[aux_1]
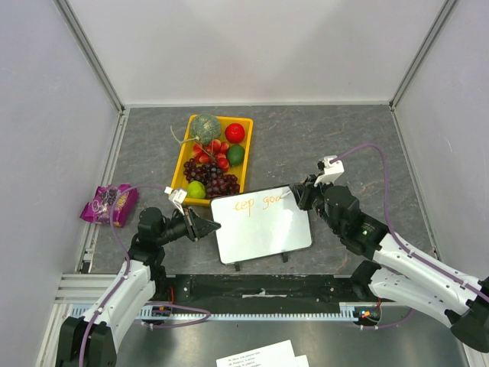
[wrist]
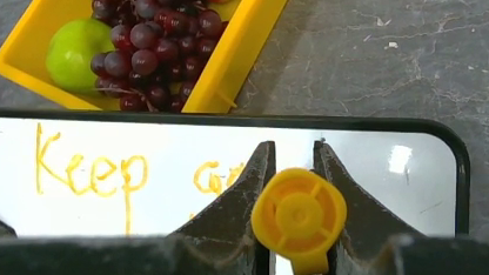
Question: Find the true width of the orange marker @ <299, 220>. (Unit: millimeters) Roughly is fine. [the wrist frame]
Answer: Roughly 16 mm

